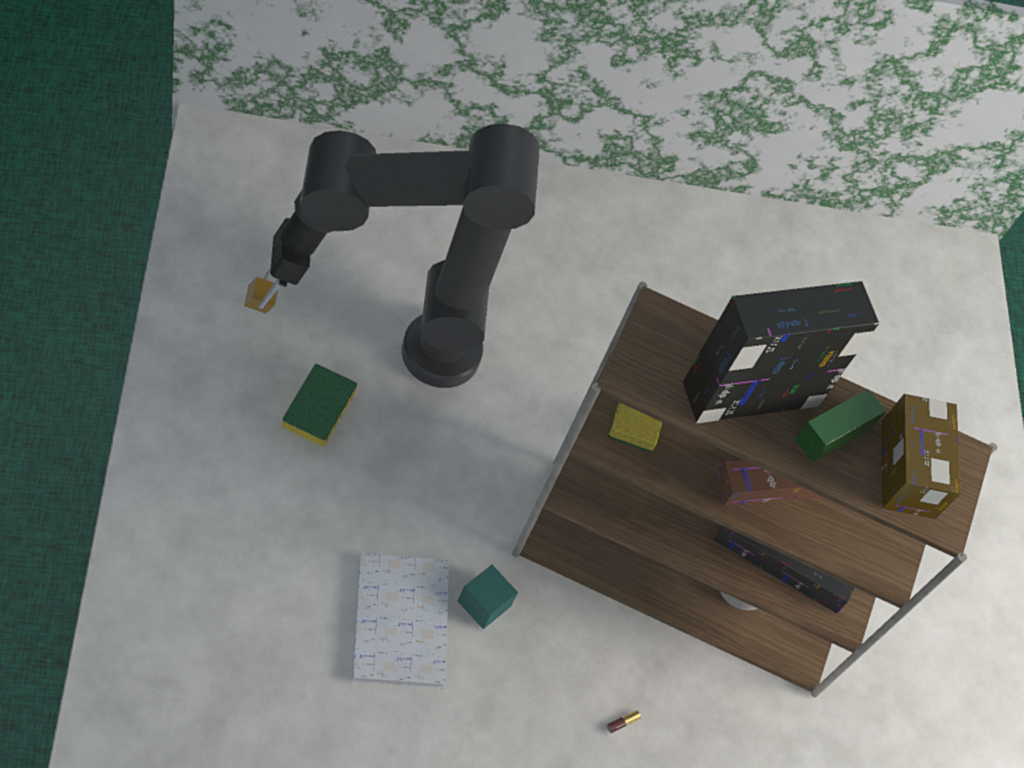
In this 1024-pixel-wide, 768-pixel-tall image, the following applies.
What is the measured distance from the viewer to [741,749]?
2311 millimetres

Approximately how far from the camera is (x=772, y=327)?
5.937ft

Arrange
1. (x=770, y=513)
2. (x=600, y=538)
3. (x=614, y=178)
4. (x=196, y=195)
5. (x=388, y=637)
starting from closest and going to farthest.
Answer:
(x=770, y=513) → (x=388, y=637) → (x=600, y=538) → (x=196, y=195) → (x=614, y=178)

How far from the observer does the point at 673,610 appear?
2.389 meters

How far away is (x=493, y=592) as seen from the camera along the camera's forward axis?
2.295 metres

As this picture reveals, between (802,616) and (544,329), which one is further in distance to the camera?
(544,329)

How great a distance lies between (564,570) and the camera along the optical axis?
2.386 meters

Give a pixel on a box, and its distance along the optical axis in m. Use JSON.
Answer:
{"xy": [779, 350], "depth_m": 1.841}

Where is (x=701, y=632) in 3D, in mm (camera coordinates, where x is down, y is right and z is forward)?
(369, 282, 2380)

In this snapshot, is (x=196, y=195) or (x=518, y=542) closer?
(x=518, y=542)

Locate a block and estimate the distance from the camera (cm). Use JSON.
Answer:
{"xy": [259, 294], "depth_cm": 241.0}

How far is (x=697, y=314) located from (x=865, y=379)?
73.0 cm

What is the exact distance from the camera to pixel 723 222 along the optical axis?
9.148 feet

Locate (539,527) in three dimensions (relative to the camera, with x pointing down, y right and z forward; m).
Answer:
(0.216, 0.041, 2.414)

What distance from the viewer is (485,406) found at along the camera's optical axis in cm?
251.1

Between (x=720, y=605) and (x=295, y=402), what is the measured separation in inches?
27.94

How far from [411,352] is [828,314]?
2.752 feet

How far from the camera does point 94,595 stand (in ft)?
7.339

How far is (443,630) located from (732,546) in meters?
0.429
